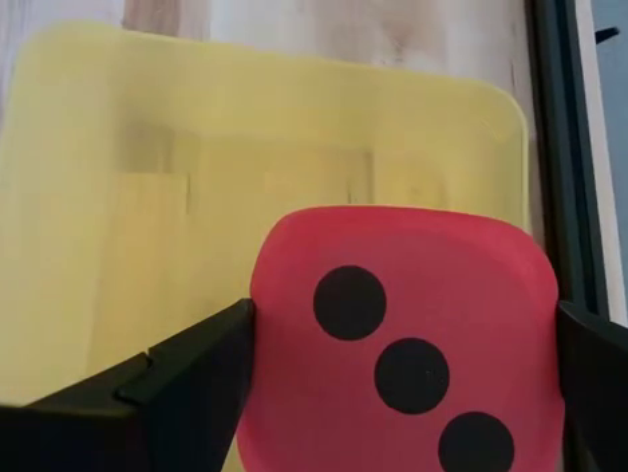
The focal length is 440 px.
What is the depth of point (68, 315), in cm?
19.7
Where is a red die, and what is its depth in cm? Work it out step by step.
Position in the image: (405, 394)
Endpoints: (256, 345), (555, 345)
Apparent span = 555 − 256 = 299 px
Physical span ≈ 6.9 cm
Depth = focal length × physical span / apparent span = 440 × 6.9 / 299 = 10.2 cm
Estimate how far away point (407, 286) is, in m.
0.102
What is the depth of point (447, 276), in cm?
10.2
